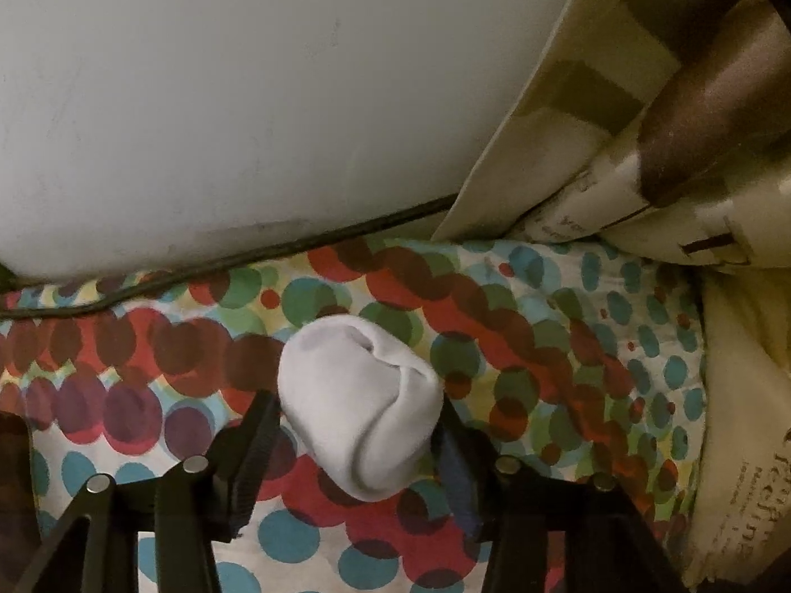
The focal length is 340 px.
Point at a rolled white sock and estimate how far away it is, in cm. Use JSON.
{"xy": [355, 412], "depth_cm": 8.5}
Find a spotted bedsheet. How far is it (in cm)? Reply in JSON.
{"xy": [299, 564], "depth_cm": 10.7}
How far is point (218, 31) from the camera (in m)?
0.07
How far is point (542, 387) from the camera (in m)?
0.14
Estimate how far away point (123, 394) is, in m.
0.12
